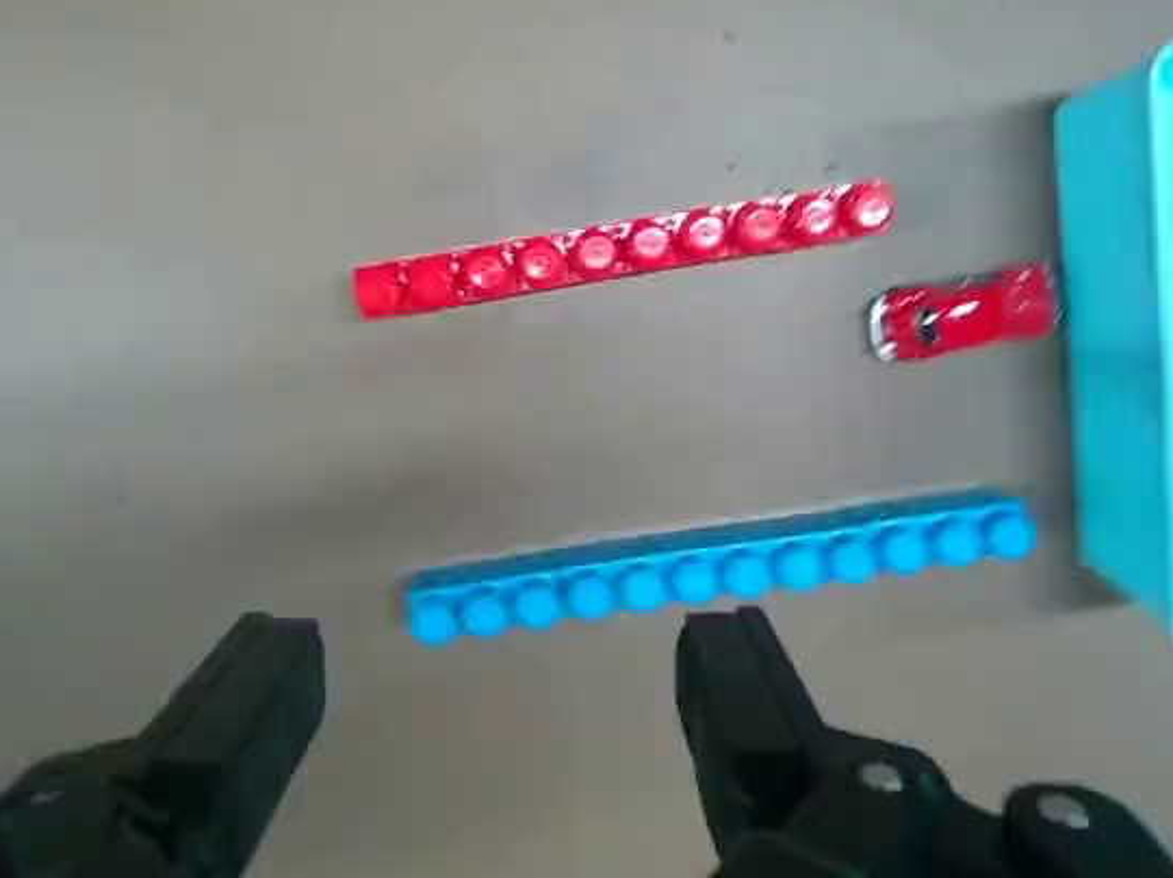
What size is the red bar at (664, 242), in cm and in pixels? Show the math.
Physical size: about 29.9 cm
Opposite edges: (354, 295), (893, 204)
Size in pixels = sqrt((893 - 354)^2 + (295 - 204)^2) = 547 px
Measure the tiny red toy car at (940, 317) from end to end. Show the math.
Physical size: about 10.6 cm
Opposite edges: (870, 330), (1054, 297)
Size in pixels = sqrt((1054 - 870)^2 + (330 - 297)^2) = 187 px
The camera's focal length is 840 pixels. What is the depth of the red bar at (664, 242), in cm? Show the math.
Distance from the camera = focal length * physical size / size in pixels = 840 * 29.9 / 547 = 45.9 cm
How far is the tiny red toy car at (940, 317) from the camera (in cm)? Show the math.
Distance from the camera = focal length * physical size / size in pixels = 840 * 10.6 / 187 = 47.6 cm
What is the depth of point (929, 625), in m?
0.541
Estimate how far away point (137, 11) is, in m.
0.490
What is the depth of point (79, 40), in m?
0.492
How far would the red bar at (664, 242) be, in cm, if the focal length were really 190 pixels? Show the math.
Distance from the camera = focal length * physical size / size in pixels = 190 * 29.9 / 547 = 10.4 cm
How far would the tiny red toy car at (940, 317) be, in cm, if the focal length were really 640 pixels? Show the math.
Distance from the camera = focal length * physical size / size in pixels = 640 * 10.6 / 187 = 36.3 cm
